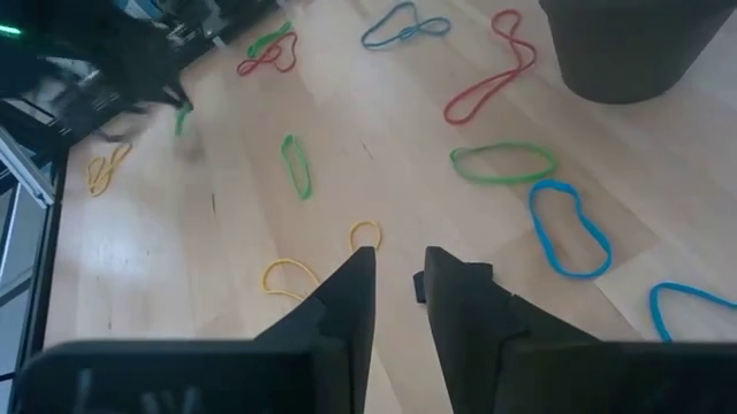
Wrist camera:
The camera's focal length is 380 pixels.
(1) How far do I need to slide sideways to line up with the black plant pot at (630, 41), in inches? Use a full sentence.
Solution: Compared with the fingertips, the black plant pot sits off to the side by 5.5 inches to the right.
(2) At what distance from the camera does the black plant pot appear, in inches? Use a full sentence.
Solution: In camera coordinates, the black plant pot has a depth of 8.4 inches.
